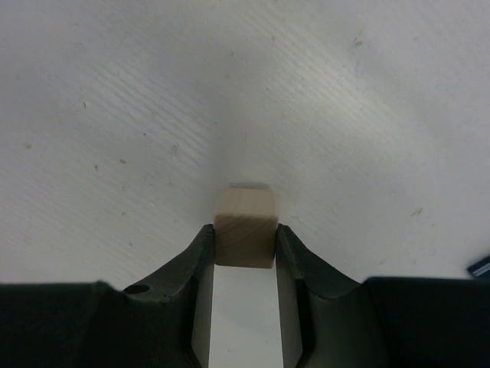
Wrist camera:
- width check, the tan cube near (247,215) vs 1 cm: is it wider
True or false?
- True
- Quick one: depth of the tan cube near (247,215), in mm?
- Around 137 mm
